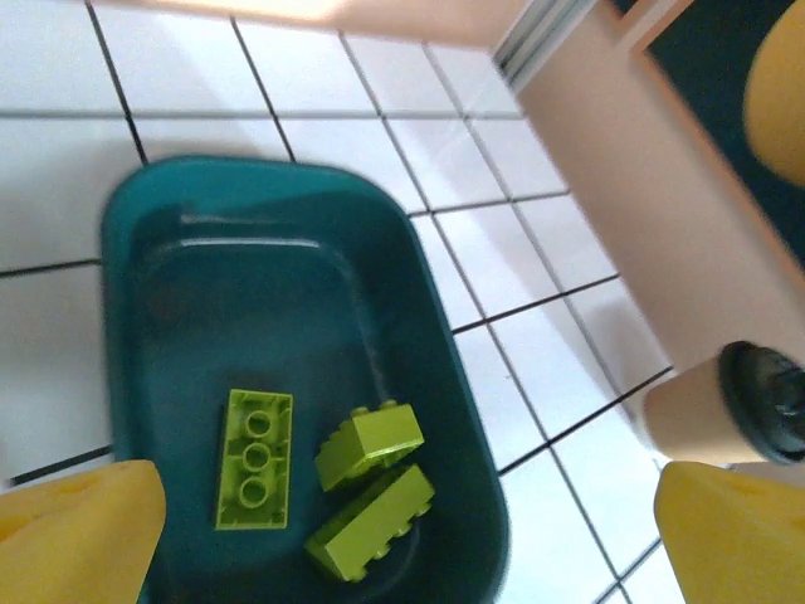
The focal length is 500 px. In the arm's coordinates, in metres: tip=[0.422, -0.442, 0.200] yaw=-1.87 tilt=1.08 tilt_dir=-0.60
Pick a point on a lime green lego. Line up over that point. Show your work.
Lime green lego: at (255, 459)
Spot straight below the gripper: (215, 552)
Error right in the picture: about 0.008 m
Error up in the picture: about 0.041 m
Picture right, in the arm's axes = (cos(yaw), sin(yaw)) = (cos(-1.87), sin(-1.87)) = (-0.295, -0.956)
Picture up, in the arm's axes = (-sin(yaw), cos(yaw)) = (0.956, -0.295)
Move = error right * picture right + error up * picture up = 0.008 * (-0.295, -0.956) + 0.041 * (0.956, -0.295) = (0.037, -0.020) m
Goal = tip + move = (0.422, -0.442) + (0.037, -0.020) = (0.459, -0.462) m
Distance to move = sqrt(0.037^2 + (-0.020)^2) = 0.042 m
Lined up before moving (within 0.02 m)? 0.042 >= 0.02, so no
